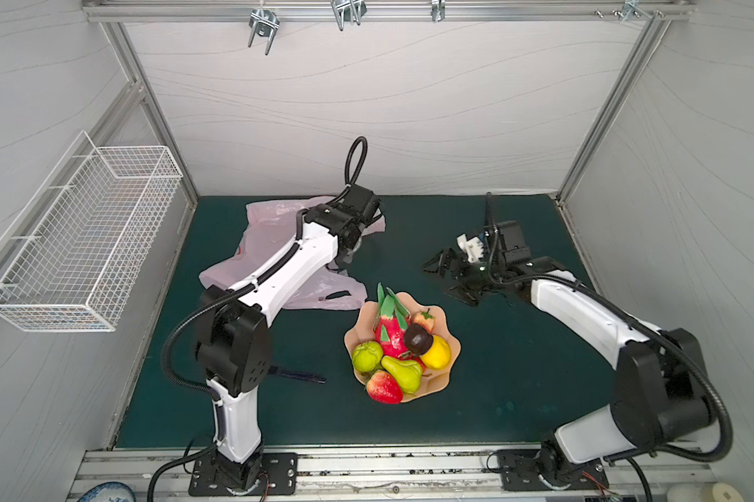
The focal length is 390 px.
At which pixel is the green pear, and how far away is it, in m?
(407, 374), 0.804 m
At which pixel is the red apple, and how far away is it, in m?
(380, 384), 0.770 m
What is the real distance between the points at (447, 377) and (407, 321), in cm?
14.9
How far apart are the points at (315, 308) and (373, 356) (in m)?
0.197
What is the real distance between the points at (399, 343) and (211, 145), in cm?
77.0
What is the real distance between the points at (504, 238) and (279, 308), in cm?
41.3
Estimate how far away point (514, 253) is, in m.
0.704
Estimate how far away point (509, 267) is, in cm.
69.0
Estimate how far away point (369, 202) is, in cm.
71.6
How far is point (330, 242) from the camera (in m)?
0.603
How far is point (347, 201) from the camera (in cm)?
71.1
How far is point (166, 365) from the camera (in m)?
0.458
